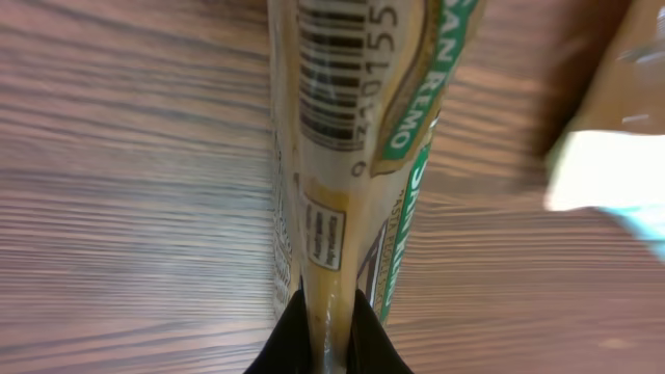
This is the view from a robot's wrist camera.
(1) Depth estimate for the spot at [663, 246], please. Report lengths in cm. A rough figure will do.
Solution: approximately 23 cm
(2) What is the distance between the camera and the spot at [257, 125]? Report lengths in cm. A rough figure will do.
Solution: approximately 15 cm
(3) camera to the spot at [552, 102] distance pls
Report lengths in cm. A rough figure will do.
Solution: approximately 17 cm
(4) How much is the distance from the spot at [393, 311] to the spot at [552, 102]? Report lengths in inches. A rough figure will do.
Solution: approximately 6 in
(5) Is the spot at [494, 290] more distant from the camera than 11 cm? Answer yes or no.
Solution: yes
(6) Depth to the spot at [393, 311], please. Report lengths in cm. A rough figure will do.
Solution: approximately 22 cm
